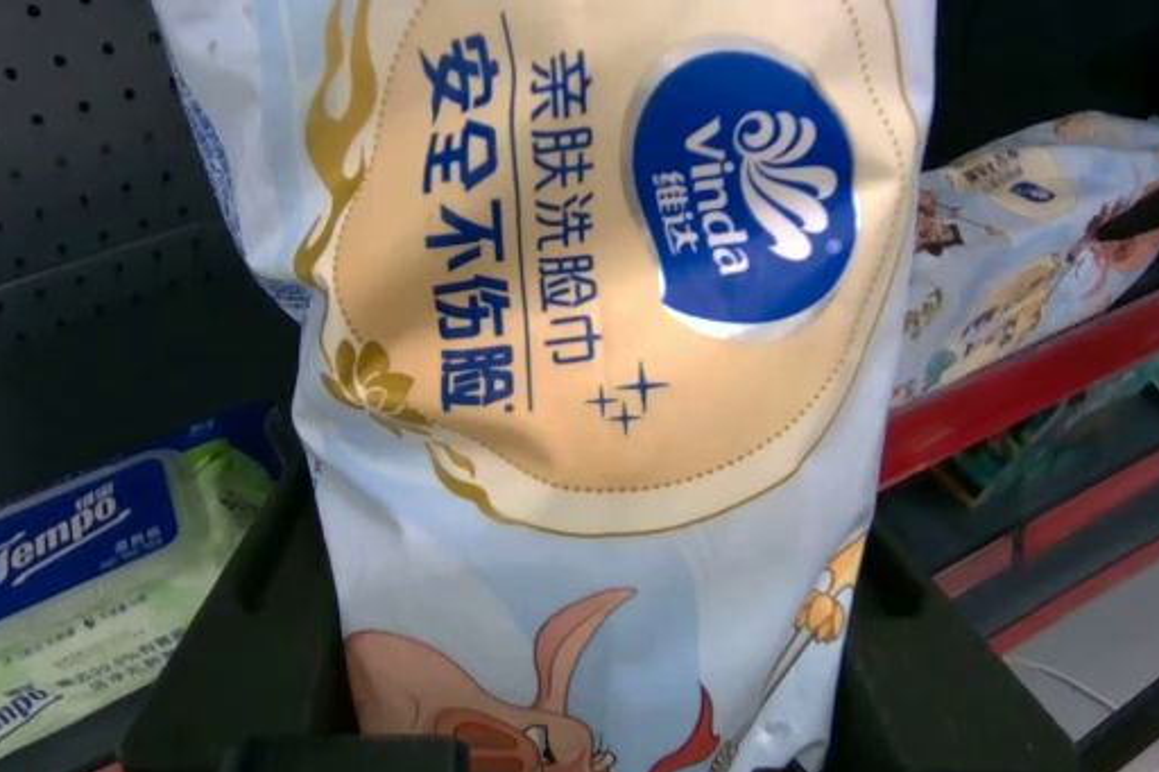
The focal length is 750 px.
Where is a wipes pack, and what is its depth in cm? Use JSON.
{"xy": [26, 612], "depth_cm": 28.3}
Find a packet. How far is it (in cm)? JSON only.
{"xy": [1022, 275], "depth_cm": 33.9}
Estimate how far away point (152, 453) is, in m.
0.343
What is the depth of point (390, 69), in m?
0.068
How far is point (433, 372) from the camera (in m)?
0.075
